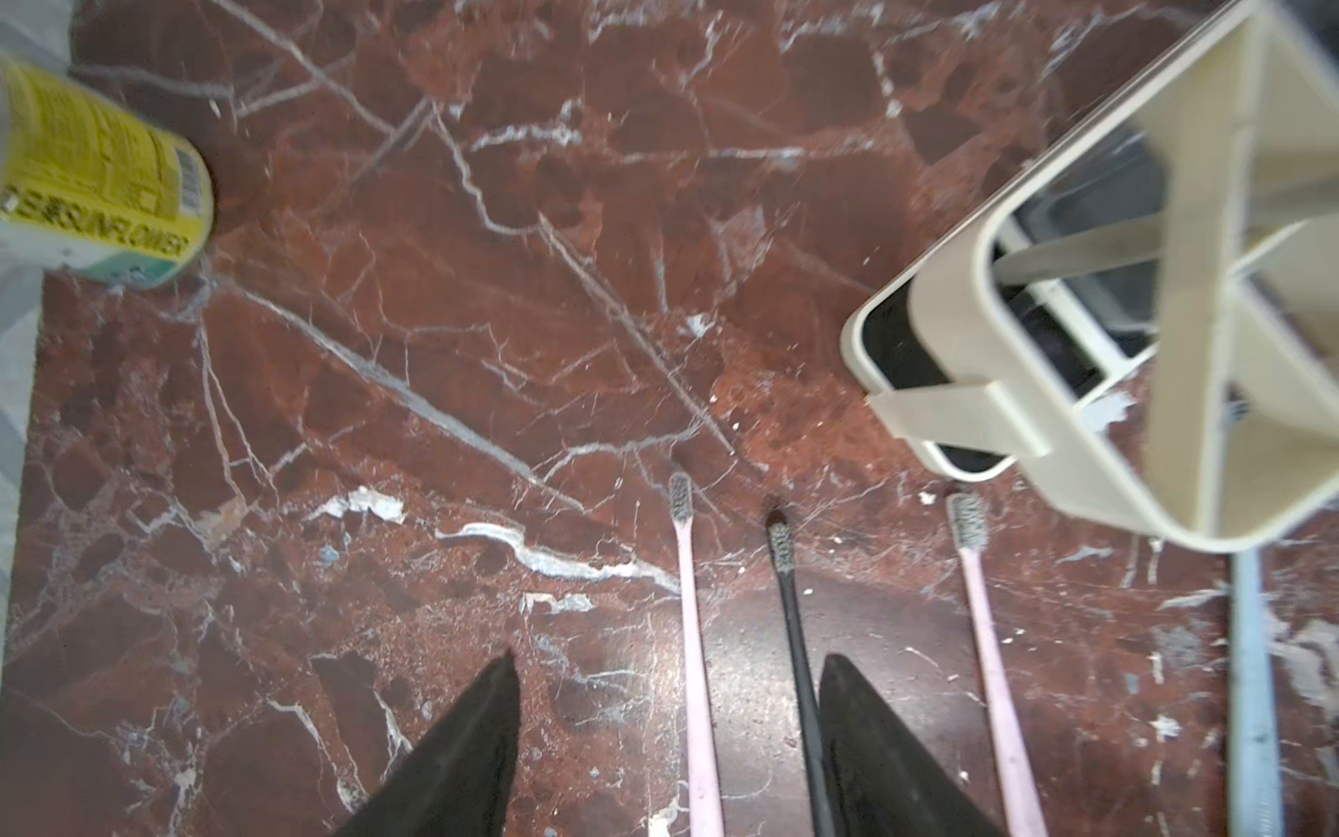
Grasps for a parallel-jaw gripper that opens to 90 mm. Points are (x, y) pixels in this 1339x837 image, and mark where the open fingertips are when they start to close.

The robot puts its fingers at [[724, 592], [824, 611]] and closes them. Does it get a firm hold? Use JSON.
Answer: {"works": false, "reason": "misses"}

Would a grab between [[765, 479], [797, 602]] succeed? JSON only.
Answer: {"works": true}

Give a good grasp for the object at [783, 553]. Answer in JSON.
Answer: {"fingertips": [[745, 547], [814, 535]]}

